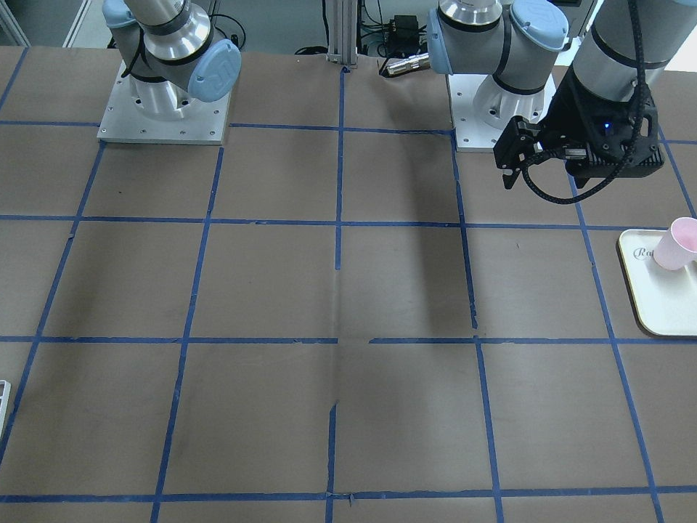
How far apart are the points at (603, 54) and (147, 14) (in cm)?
66.3
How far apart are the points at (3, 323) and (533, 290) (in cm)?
90.7
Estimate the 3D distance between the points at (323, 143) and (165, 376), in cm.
55.4
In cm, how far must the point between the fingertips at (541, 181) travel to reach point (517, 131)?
11.9
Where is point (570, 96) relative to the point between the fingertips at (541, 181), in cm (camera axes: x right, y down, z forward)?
-2.1, -5.6, -14.7
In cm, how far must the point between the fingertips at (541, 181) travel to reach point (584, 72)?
18.6
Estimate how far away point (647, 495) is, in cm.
75.2
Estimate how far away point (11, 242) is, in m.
0.914
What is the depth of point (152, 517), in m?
0.708
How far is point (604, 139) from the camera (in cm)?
45.0
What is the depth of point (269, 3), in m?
2.349
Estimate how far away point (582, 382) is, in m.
0.834
